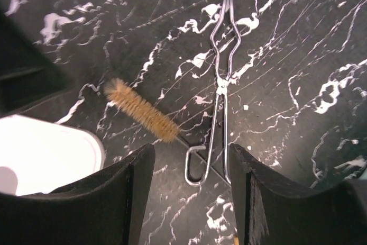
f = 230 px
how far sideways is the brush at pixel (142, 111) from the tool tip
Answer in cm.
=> left by 6.0 cm
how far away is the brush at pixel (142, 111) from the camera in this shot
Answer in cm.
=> 26.1 cm
